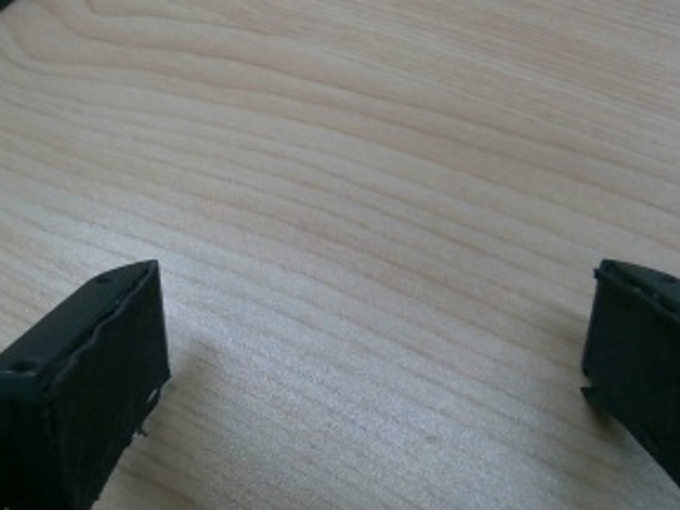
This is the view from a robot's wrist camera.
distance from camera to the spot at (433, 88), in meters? I'd say 0.139 meters.
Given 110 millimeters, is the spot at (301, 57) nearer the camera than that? No.
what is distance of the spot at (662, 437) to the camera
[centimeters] The depth is 7.1 centimeters.
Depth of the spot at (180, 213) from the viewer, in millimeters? The depth is 122 millimeters.
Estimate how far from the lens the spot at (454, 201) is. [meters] That's 0.122 meters.
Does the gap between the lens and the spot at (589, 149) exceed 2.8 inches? Yes.
